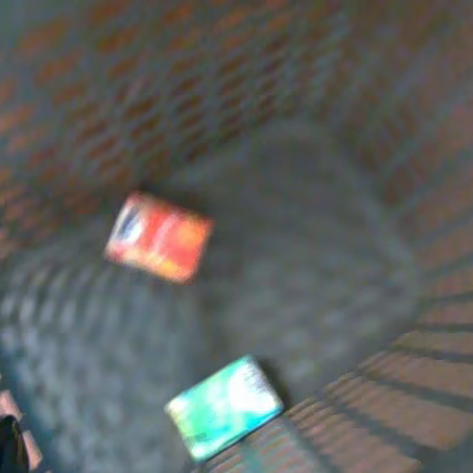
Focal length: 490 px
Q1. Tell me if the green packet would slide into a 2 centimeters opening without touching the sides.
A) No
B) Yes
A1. A)

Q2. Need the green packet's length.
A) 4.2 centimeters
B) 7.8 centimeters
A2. B)

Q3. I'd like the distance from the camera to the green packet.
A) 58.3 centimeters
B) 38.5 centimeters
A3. B)

